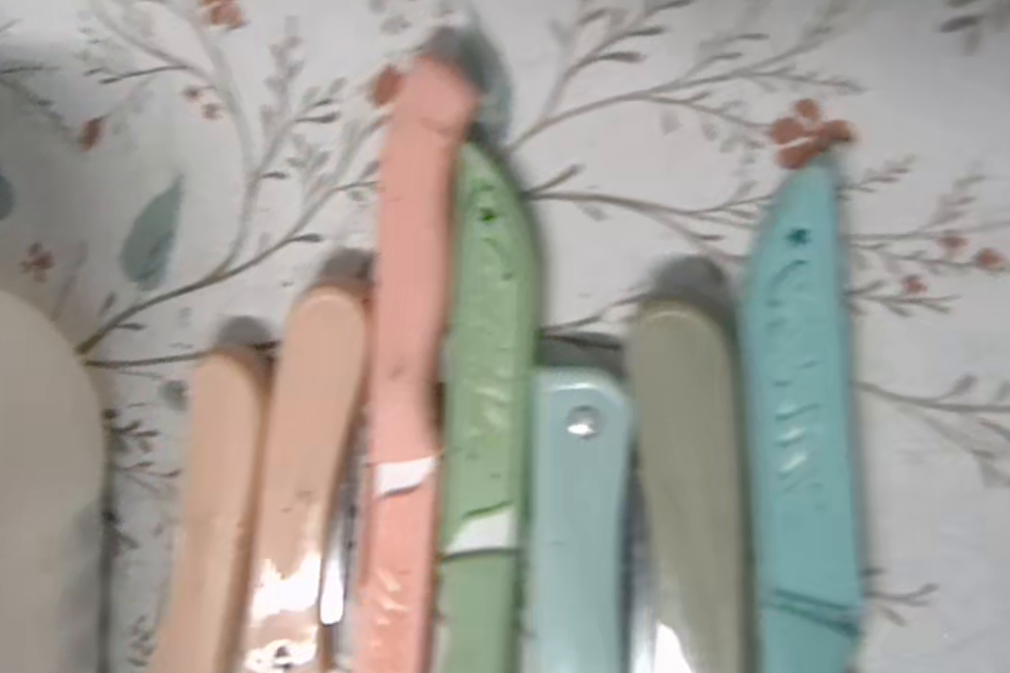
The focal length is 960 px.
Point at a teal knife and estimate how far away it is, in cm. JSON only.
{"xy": [792, 305], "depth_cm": 19.8}
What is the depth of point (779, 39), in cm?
19.7
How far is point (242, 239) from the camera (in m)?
0.246
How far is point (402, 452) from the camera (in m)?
0.226
